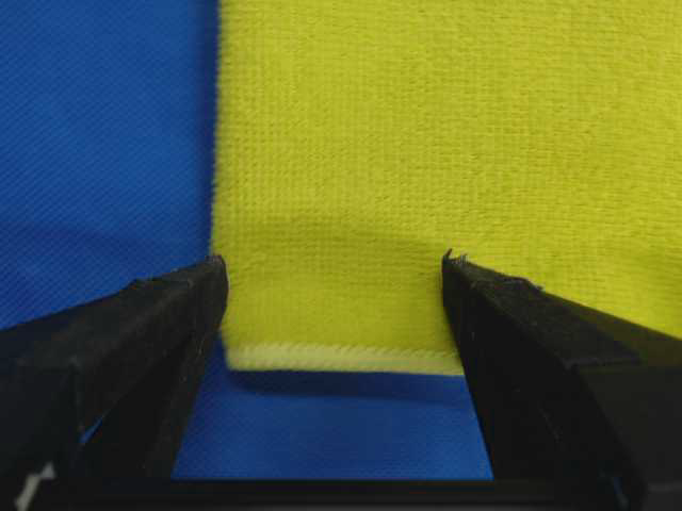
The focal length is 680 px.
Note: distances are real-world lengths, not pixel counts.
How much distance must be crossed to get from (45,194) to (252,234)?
1.97 inches

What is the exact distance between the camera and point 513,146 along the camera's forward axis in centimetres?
16.1

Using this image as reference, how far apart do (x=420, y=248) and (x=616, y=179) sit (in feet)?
0.16

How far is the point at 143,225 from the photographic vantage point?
162mm

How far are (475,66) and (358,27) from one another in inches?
1.14

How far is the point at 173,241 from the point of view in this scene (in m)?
0.16

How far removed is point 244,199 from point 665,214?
0.339ft

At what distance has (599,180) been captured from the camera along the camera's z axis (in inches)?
6.40

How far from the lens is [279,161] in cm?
15.4

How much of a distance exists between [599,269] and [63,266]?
133 millimetres

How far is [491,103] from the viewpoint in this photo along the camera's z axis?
0.16 meters

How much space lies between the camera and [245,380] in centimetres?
16.7

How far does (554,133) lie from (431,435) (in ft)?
0.26

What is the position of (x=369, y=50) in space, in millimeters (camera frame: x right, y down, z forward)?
(9, -46, 156)

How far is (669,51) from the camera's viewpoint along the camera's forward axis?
162 millimetres

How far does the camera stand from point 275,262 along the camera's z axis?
0.559ft

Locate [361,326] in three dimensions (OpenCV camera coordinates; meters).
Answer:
(0.008, 0.019, 0.170)

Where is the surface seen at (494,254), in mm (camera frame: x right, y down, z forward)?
(42, 1, 171)
